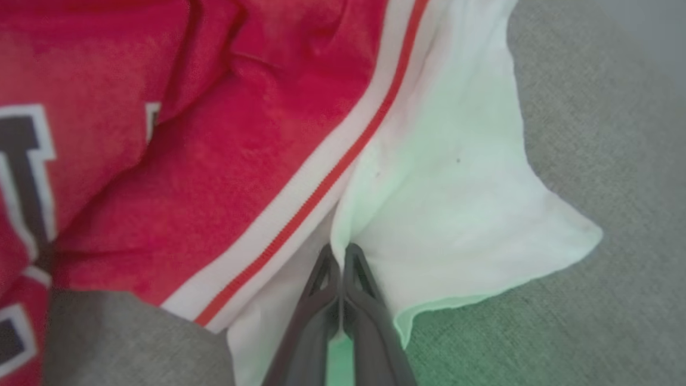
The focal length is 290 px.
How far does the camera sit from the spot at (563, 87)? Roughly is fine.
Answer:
6 in
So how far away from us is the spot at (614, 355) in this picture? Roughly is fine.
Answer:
4 in
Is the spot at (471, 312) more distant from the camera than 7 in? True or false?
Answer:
false
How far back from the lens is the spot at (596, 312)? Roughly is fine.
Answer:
4 in
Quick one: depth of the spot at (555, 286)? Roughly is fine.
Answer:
4 in
